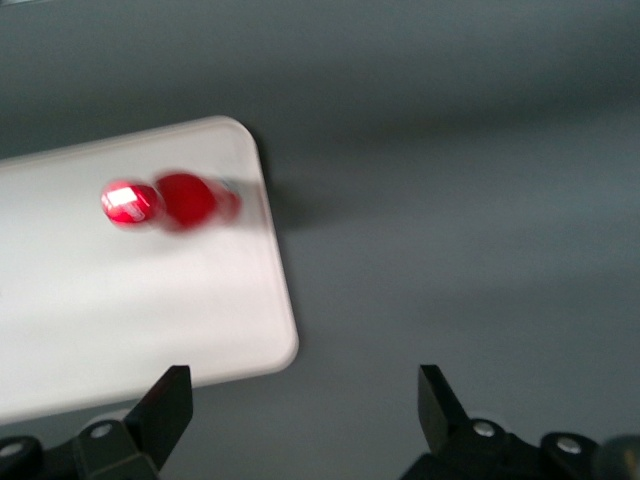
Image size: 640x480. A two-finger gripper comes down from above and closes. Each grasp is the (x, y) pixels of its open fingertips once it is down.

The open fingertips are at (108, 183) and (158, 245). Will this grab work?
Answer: Yes

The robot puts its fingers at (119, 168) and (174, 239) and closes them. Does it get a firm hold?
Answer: Yes

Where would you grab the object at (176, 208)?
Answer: [[133, 153], [186, 238]]

